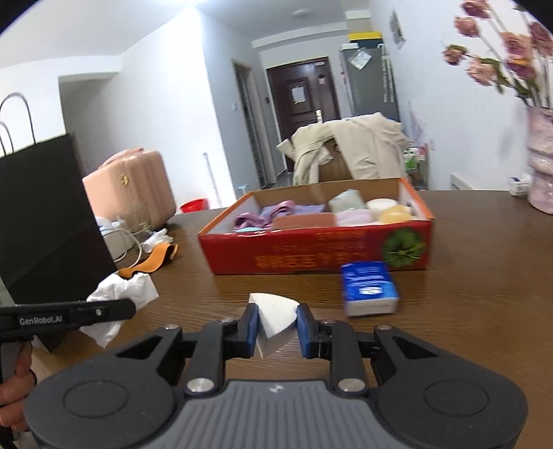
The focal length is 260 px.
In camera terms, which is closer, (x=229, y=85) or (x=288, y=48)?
(x=229, y=85)

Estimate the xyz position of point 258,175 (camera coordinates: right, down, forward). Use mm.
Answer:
(-293, -1095, 3708)

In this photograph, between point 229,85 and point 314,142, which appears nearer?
point 314,142

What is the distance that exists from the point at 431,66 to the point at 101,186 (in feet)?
5.757

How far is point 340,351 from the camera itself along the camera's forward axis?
0.245ft

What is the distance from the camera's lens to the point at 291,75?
3.851m

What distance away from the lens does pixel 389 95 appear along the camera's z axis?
2.290 m

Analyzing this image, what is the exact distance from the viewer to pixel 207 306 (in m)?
0.327

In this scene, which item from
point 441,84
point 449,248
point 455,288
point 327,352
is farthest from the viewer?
point 441,84

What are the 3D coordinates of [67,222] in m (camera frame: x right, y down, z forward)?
(-0.382, -0.049, 0.348)

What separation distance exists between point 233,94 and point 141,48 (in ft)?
4.844

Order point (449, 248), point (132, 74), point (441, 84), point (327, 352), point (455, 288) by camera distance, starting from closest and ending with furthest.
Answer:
point (327, 352), point (455, 288), point (449, 248), point (441, 84), point (132, 74)

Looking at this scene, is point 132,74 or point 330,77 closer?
point 132,74

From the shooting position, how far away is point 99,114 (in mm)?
2761

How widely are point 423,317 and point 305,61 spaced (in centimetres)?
481.0

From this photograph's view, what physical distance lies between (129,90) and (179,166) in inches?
54.82

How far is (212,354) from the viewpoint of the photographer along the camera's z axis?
0.071 metres

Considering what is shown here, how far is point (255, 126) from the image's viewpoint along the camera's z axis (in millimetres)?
3676

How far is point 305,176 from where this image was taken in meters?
1.093

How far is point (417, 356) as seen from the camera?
0.070m

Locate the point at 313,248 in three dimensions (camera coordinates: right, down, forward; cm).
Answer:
(4.4, -0.2, 32.0)

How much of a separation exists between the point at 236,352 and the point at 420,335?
0.648 feet

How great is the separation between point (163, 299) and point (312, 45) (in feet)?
15.807
